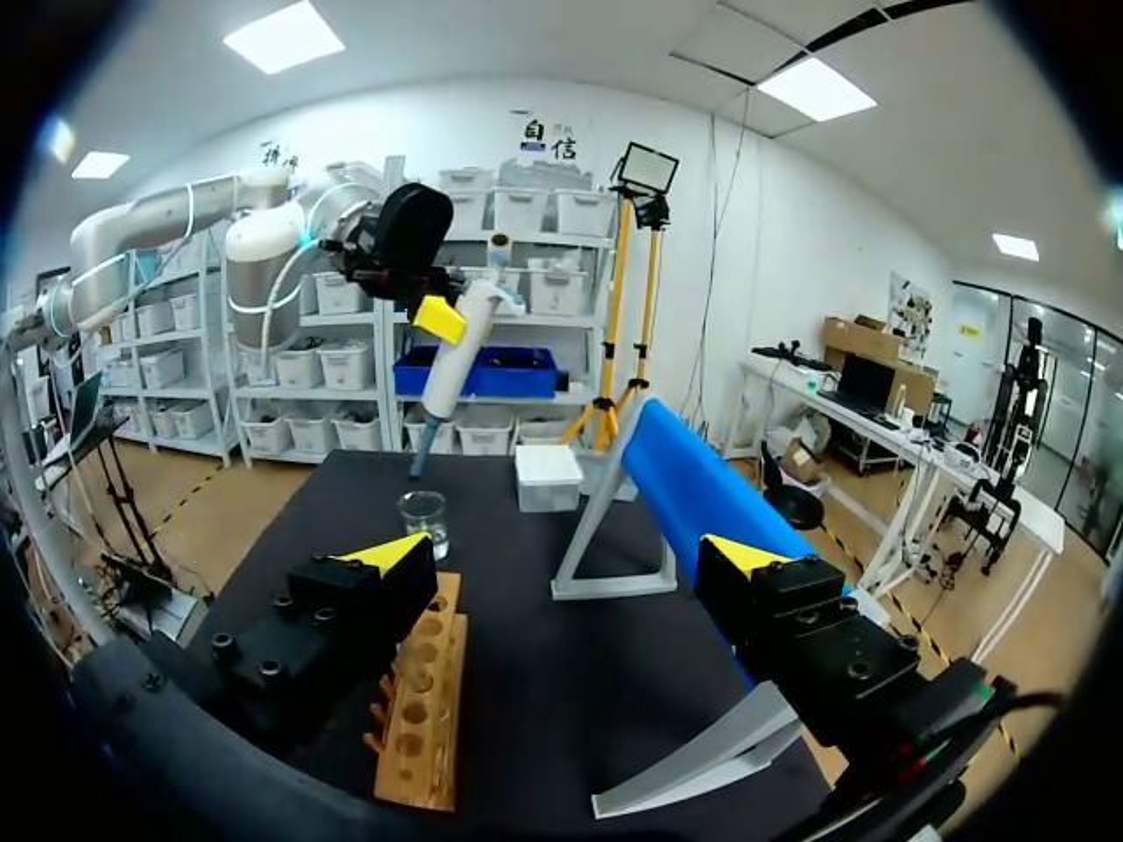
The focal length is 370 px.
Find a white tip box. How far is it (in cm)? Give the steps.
Pixel: (548, 476)
Edges: (516, 478), (583, 478)
Size in pixels = 583 - 516 = 67 px
Actual size ~ 10.8 cm
Distance from the camera = focal length * actual size / size in pixels = 370 * 10.8 / 67 = 59.6 cm
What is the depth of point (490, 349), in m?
2.28
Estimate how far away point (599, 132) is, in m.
1.96
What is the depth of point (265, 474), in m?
1.77
